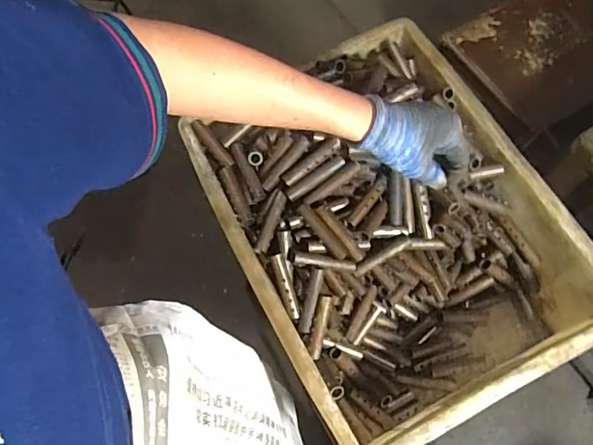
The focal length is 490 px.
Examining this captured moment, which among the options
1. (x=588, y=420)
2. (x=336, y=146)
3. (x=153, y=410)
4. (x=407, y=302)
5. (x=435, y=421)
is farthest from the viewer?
(x=588, y=420)

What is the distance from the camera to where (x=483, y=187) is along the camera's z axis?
1.997ft

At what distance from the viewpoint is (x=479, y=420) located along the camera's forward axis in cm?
121.3

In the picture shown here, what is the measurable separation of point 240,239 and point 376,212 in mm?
161

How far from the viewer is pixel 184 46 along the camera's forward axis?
363mm

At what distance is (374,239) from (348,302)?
82 millimetres

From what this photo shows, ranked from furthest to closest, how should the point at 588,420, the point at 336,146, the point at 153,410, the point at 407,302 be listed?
1. the point at 588,420
2. the point at 407,302
3. the point at 336,146
4. the point at 153,410

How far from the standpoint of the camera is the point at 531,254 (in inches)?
24.12

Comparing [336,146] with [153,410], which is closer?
[153,410]

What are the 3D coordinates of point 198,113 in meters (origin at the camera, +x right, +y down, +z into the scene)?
(-0.079, -0.088, 0.401)

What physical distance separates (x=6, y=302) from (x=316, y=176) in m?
0.423

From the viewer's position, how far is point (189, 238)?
4.820 feet

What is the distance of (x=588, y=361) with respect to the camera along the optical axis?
1182mm

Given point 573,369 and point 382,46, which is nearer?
point 382,46

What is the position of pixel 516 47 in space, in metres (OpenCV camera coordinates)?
(0.510, -0.405, 1.153)

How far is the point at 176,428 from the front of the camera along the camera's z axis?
33.8 cm

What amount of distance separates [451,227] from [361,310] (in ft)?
0.482

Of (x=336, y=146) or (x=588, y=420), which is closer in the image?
(x=336, y=146)

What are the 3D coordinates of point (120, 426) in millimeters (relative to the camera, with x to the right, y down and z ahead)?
(-96, 112, 267)

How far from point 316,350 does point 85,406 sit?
14.02 inches

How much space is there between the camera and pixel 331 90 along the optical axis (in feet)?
1.366

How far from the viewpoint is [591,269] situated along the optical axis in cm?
53.7

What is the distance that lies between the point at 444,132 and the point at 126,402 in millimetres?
337
